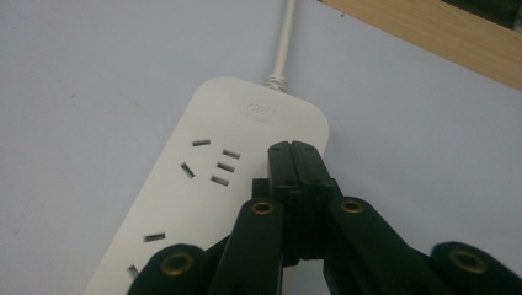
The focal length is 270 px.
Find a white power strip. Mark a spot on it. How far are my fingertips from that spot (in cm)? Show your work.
Where the fingertips would meet: pixel (281, 162), depth ≈ 11.2 cm
White power strip: pixel (241, 117), depth ≈ 12.3 cm
Ahead = object depth − fingertip depth = 12.3 − 11.2 = 1.1 cm
Right of the fingertips ≈ -1.7 cm
Down from the fingertips ≈ -2.0 cm
Distance = √(ahead² + right² + down²) = √(1.1² + (-1.7)² + (-2.0)²) = 2.8 cm
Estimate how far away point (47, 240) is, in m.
0.12
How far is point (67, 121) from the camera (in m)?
0.15
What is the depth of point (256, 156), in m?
0.12
